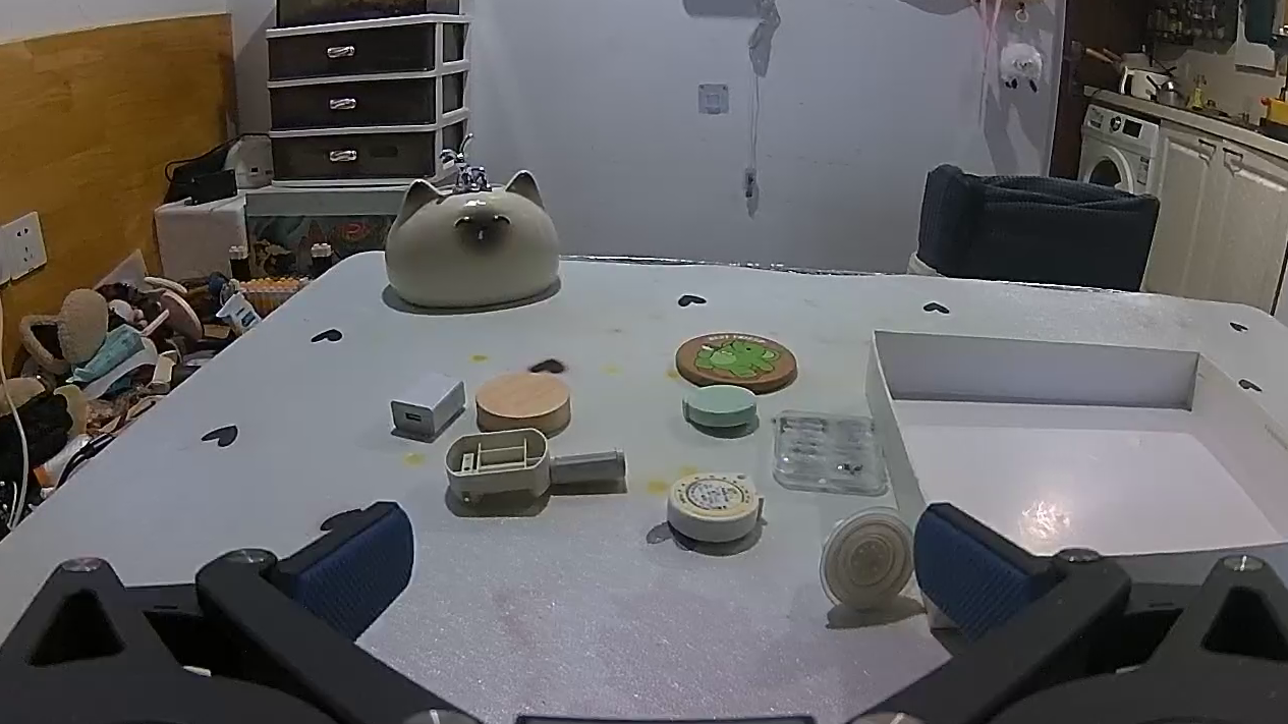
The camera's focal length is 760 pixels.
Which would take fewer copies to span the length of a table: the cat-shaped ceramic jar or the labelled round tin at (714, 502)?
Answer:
The cat-shaped ceramic jar.
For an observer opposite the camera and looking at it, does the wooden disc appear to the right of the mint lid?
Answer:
Yes.
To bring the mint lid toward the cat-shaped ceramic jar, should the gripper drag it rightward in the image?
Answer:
No.
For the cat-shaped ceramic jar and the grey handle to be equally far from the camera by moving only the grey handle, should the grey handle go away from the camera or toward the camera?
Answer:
Away from the camera.
